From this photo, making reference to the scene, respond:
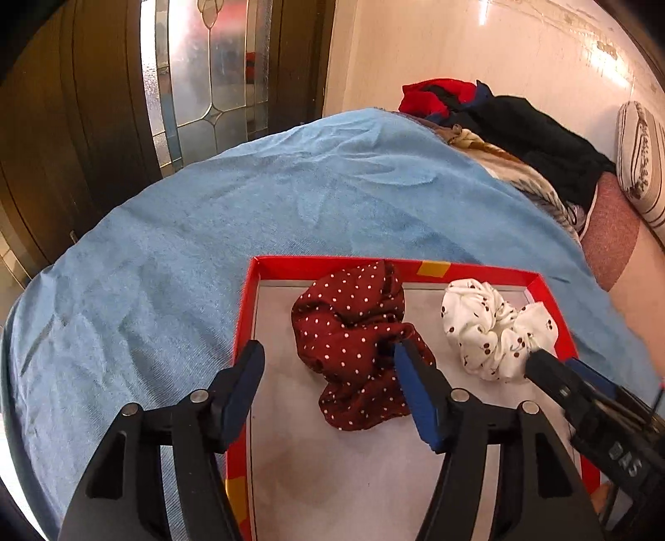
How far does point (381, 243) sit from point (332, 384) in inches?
5.59

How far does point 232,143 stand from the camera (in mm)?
635

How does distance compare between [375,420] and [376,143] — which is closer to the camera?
[375,420]

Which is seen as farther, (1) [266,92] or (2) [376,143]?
(1) [266,92]

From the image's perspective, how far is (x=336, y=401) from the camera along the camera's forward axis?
0.12 metres

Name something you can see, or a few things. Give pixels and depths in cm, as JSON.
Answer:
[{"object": "blue blanket", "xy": [208, 233], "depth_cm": 20.5}]

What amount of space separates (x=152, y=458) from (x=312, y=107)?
96.7 centimetres

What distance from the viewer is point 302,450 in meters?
0.11

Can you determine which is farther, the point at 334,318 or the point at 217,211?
the point at 217,211

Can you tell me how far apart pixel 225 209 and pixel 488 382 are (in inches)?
10.56

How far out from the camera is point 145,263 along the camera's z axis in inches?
6.90

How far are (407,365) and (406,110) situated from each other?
717 mm

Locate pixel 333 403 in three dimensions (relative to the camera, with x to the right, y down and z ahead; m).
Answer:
(0.002, 0.064, 0.121)

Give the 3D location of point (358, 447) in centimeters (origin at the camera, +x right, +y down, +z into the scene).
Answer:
(1.5, 9.0, 11.5)

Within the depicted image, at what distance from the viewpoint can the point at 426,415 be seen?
0.07 meters

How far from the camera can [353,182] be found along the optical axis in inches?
11.17

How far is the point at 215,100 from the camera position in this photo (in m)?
0.50

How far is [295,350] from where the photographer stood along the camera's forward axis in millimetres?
148
